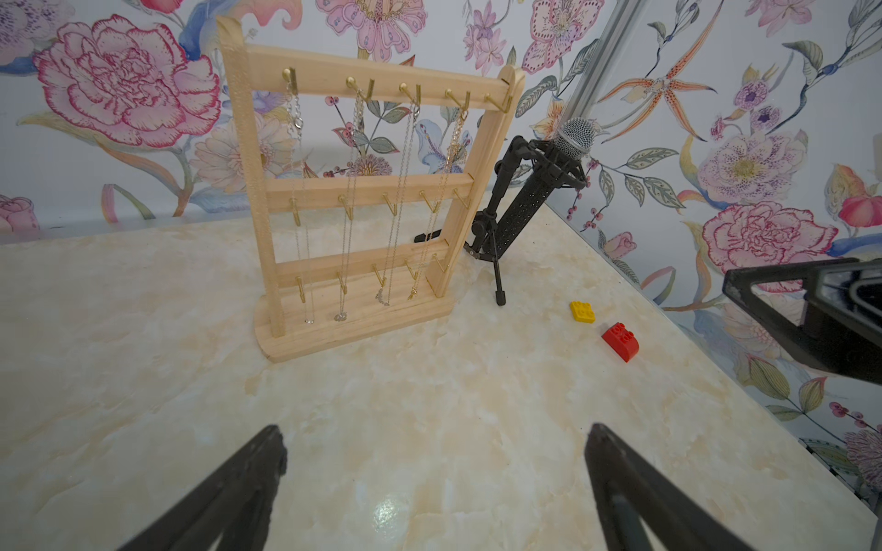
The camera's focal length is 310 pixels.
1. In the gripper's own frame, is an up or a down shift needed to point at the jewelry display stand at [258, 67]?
up
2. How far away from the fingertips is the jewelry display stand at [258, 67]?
8.3 inches
